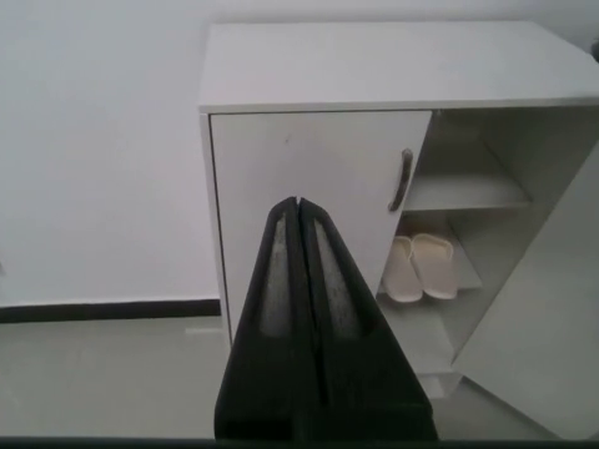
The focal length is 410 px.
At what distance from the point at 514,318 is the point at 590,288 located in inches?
5.29

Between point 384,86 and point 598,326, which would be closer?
point 384,86

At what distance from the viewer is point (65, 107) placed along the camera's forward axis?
67.1 cm

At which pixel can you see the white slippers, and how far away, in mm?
(421, 267), 813 mm

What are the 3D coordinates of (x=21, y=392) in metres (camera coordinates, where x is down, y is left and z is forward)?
(0.401, 0.662, 0.917)

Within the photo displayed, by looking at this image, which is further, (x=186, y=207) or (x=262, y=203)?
(x=186, y=207)

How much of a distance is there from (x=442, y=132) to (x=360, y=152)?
39.0 cm

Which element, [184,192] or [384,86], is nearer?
[384,86]

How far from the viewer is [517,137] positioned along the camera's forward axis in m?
0.703

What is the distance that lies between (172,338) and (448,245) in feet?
2.311

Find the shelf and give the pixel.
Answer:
[466,192]

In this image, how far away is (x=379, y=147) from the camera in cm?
47.5

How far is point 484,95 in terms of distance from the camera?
456mm

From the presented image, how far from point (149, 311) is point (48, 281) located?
0.840ft

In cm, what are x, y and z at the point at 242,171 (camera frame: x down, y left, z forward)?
(-6.0, 6.6, 46.7)

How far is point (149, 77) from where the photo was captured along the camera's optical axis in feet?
2.160

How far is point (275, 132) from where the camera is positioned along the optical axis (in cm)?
44.0

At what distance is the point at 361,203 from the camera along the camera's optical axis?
531 millimetres

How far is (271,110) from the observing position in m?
0.423
